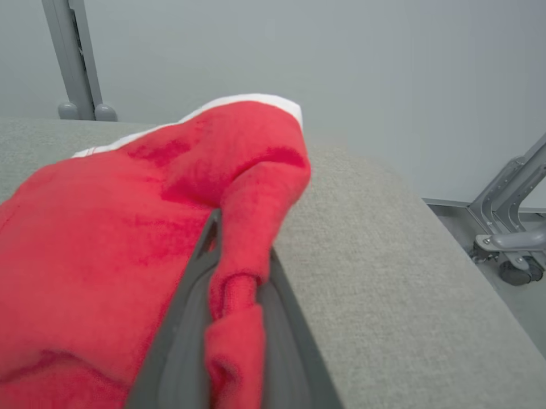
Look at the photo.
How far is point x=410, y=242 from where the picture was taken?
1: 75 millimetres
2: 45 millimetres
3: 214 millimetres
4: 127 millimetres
3: 214 millimetres
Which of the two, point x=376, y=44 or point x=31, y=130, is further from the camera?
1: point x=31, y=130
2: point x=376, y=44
2: point x=376, y=44
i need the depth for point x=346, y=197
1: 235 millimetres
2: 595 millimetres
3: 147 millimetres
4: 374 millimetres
1: 235 millimetres
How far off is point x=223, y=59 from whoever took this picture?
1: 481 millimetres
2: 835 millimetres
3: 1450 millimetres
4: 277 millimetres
1: 481 millimetres
